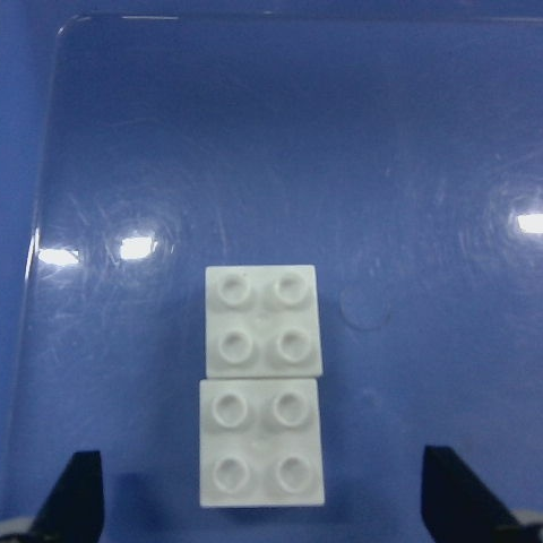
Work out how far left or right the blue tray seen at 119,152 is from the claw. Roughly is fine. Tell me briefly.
Looks like 48 mm left.
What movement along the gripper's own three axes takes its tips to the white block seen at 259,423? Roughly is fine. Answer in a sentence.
The white block seen at 259,423 is 2 mm left, 21 mm up and 21 mm back.
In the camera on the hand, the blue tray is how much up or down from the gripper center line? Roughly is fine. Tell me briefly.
Roughly 98 mm up.
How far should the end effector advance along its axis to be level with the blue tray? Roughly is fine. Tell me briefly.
34 mm ahead.
